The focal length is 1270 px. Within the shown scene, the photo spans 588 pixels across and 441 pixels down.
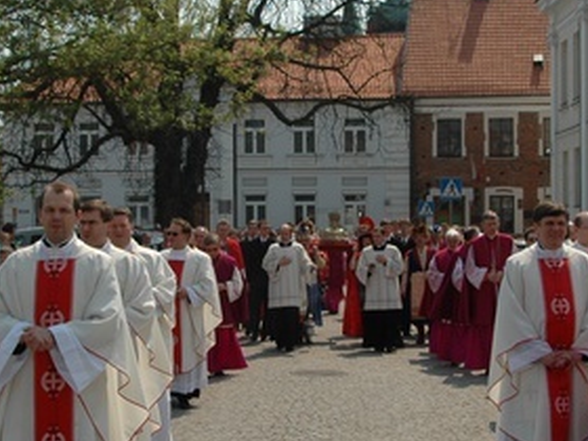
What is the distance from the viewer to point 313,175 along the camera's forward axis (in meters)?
59.2

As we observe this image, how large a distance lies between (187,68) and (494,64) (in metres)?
32.6

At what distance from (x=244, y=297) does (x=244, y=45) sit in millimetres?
12024

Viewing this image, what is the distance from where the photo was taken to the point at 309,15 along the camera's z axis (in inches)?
1441

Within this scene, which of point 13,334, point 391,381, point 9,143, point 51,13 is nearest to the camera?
point 13,334

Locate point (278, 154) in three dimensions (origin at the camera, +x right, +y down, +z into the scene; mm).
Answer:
(-737, -3096, 59386)

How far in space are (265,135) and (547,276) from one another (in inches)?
2046

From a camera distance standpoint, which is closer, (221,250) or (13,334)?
(13,334)

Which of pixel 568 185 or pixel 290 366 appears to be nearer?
pixel 290 366

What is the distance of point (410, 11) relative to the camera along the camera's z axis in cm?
6063

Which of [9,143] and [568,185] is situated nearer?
[9,143]

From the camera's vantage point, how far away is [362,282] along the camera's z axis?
2067 cm

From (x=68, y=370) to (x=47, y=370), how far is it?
0.18m

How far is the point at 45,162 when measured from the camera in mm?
32505

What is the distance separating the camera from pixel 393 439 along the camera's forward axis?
11119 millimetres

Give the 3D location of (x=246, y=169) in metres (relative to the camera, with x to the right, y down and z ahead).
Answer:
(-2.21, -2.41, 59.35)

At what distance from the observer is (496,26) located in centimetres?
5991

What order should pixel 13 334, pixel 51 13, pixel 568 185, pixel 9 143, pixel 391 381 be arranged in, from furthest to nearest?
pixel 568 185 > pixel 9 143 > pixel 51 13 > pixel 391 381 > pixel 13 334

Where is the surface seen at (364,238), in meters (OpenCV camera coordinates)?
(1.22, 0.31, 21.91)

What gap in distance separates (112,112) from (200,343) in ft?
52.2

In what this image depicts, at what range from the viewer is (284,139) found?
2337 inches

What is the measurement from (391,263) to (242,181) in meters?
39.7

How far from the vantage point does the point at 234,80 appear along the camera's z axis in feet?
102
